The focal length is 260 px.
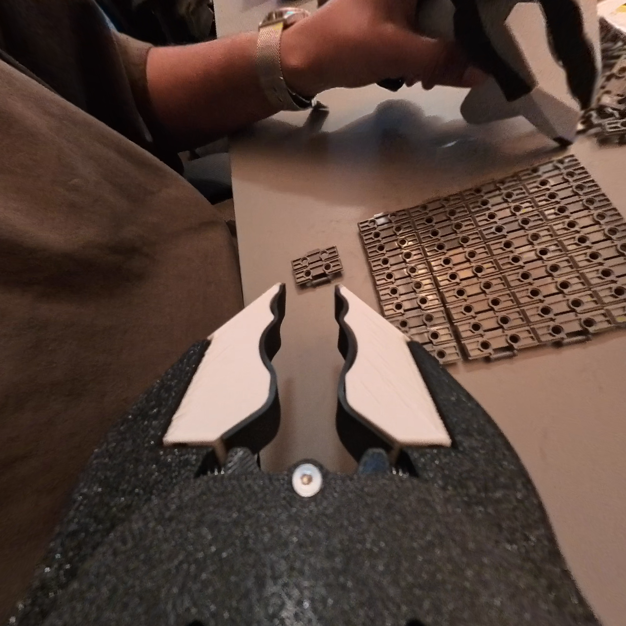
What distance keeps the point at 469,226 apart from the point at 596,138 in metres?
0.114

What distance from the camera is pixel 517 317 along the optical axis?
15.7 cm

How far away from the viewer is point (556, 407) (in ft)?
0.473

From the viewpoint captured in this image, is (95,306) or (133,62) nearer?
(95,306)

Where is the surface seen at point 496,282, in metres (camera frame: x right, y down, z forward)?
(0.117, -0.020, 0.168)

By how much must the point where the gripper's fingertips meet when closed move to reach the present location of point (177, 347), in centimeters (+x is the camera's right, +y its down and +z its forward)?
(-9.3, 3.8, 2.9)

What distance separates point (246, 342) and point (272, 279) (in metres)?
0.132

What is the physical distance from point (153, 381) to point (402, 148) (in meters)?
0.267

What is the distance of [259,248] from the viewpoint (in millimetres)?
234

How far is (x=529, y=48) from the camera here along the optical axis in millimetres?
148

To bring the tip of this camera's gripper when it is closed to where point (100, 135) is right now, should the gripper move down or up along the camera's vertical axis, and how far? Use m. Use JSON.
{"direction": "up", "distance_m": 0.119}

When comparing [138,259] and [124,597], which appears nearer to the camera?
[124,597]

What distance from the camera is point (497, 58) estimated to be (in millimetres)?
145

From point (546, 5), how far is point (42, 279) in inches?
13.21

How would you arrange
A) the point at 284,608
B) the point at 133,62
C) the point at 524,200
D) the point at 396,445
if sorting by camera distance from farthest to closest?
the point at 133,62 > the point at 524,200 > the point at 396,445 > the point at 284,608

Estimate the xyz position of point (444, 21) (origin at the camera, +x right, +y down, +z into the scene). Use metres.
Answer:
(0.082, -0.182, 0.163)

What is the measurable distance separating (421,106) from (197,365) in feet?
0.961

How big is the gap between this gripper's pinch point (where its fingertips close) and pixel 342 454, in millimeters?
104

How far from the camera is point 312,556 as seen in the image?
0.139 ft

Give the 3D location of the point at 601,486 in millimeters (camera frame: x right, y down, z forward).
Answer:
(142, 85, 129)

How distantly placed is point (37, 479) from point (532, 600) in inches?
6.83

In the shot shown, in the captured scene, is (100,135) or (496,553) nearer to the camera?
(496,553)

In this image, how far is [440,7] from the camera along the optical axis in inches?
6.38

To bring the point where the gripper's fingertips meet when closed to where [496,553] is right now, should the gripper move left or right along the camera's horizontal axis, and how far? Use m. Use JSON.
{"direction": "right", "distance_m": 0.030}

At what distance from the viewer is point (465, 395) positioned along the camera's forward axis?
0.074 metres

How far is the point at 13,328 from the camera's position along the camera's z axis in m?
0.130

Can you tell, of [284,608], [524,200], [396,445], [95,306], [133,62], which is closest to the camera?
[284,608]
